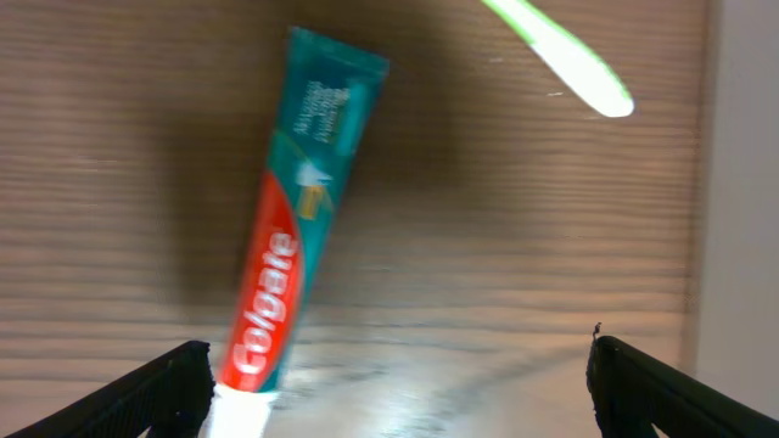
Prompt: State whether the toothpaste tube appears left or right of the gripper.
Response: Left.

Prompt: Compute the left/right, up/down and forward/back components of the move to the green toothbrush, in the hand frame.
Response: Right 7.7 cm, up 5.8 cm, forward 10.3 cm.

Prompt: Should the gripper go up or down in the onboard camera view so it's aimed squarely at the toothpaste tube?
Response: Up.

Prompt: Project the fingertip-to-toothpaste tube vector onto the approach axis: how long is it?
Response: 8.0 cm.

